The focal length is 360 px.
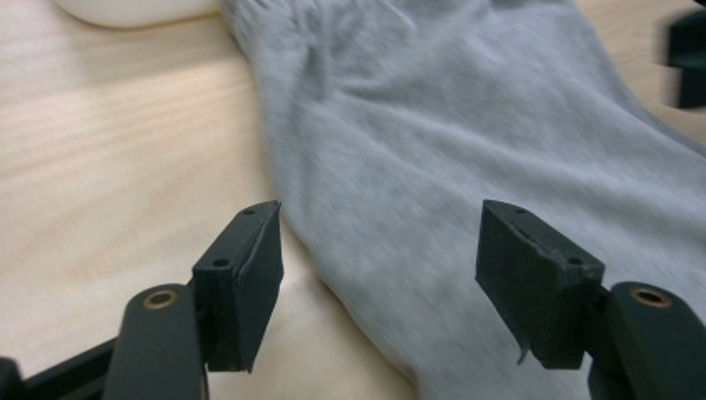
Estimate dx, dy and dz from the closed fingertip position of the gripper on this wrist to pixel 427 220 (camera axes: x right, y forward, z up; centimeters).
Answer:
(2.0, 3.3, -0.1)

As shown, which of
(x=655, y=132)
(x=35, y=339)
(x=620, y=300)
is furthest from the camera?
(x=655, y=132)

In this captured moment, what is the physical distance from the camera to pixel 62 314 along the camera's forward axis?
0.376ft

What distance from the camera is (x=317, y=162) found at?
15.5 centimetres

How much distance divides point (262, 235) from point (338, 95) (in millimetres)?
118

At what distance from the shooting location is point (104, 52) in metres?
0.17

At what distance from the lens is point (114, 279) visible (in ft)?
0.40

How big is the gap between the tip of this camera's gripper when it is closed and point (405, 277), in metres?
0.03

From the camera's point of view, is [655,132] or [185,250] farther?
[655,132]

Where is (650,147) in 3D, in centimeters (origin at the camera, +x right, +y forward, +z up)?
(16.5, 19.9, 2.9)

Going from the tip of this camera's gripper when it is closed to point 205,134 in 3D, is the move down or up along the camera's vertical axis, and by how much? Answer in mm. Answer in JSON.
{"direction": "up", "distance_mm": 37}

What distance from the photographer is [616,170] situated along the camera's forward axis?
18.9 cm

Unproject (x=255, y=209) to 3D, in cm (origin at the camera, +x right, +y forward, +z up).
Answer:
(-2.4, 9.0, -0.2)

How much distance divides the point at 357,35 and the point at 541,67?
0.370ft

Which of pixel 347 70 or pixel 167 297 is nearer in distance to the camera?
pixel 167 297

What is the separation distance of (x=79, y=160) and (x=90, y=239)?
0.04 m

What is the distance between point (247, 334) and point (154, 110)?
13.1cm

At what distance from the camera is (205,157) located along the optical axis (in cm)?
15.4

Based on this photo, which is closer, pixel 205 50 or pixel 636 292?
pixel 636 292

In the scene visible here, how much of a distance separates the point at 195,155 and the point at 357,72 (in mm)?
91

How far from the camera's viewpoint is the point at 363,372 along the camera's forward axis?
123mm

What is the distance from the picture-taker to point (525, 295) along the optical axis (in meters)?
0.08

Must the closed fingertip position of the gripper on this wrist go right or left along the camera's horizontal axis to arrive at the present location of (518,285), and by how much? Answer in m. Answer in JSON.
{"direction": "right", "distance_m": 0.027}

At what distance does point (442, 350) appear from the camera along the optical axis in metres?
0.13

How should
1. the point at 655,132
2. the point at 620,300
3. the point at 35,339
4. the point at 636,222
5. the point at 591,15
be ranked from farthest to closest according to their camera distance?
the point at 591,15, the point at 655,132, the point at 636,222, the point at 35,339, the point at 620,300

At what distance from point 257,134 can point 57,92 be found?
8.7cm

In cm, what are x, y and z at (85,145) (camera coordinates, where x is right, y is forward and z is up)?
(-10.9, 14.6, 2.2)
